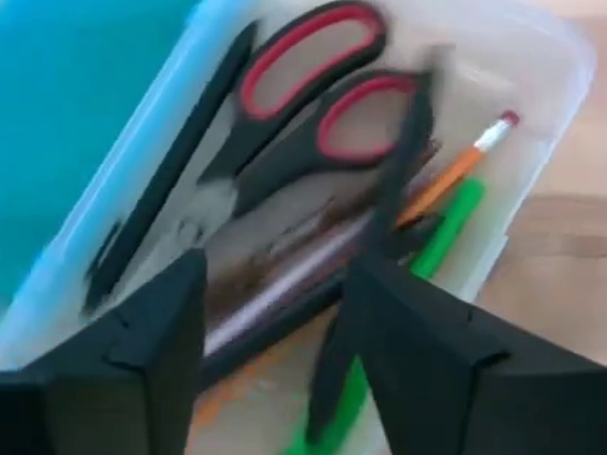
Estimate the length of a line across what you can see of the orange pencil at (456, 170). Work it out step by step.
Actual span ≈ 6.3 cm
Edge pixels: (403, 224), (515, 112)
Span in the image = √((515 - 403)² + (224 - 112)²) = 158 px
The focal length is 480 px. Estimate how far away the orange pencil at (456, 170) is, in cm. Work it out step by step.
Depth = focal length · actual span / span in the image = 480 · 6.3 / 158 = 19.1 cm
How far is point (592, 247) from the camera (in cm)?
17.5
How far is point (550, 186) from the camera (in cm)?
18.1
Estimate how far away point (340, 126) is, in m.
0.194
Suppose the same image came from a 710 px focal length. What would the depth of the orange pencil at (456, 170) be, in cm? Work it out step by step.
Depth = focal length · actual span / span in the image = 710 · 6.3 / 158 = 28.3 cm
